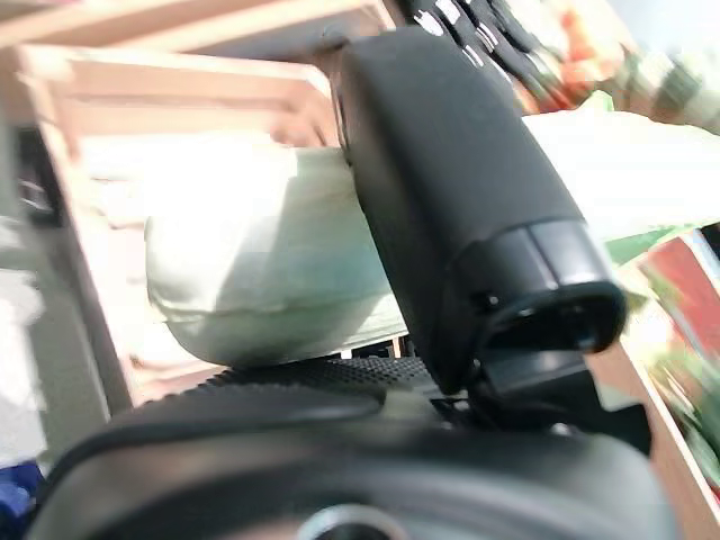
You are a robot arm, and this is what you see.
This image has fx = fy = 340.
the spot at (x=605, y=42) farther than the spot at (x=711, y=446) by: 9.6 cm
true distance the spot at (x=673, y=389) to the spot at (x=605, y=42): 50.6 cm
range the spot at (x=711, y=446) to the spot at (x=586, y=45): 57.5 cm
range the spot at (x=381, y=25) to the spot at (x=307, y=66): 13.1 cm
